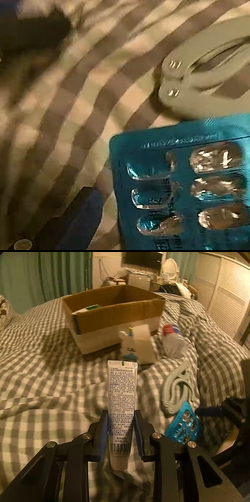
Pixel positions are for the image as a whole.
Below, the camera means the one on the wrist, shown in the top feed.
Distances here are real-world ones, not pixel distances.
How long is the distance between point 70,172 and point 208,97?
0.072 metres

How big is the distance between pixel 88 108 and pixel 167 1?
85mm

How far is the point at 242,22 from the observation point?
0.107m

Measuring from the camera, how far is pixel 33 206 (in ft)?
0.415

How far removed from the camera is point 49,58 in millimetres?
149

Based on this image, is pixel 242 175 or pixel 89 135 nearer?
pixel 242 175

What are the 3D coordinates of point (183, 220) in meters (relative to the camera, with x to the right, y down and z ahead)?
(0.024, 0.041, 0.108)

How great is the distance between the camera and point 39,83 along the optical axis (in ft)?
0.466

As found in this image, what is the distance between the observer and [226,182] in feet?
0.339

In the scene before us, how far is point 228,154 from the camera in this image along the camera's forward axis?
0.103m

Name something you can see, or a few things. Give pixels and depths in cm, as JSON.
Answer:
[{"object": "blue blister pack", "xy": [189, 156], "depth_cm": 10.8}]

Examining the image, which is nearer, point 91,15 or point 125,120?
point 125,120

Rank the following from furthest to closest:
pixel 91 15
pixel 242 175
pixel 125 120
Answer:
pixel 91 15
pixel 125 120
pixel 242 175

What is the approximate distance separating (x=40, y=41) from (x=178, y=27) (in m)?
0.068

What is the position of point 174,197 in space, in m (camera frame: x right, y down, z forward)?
(0.020, 0.031, 0.110)

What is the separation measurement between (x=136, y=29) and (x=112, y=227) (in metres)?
0.102

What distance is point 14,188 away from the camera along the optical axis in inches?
5.15

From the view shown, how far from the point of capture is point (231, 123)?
0.103 m
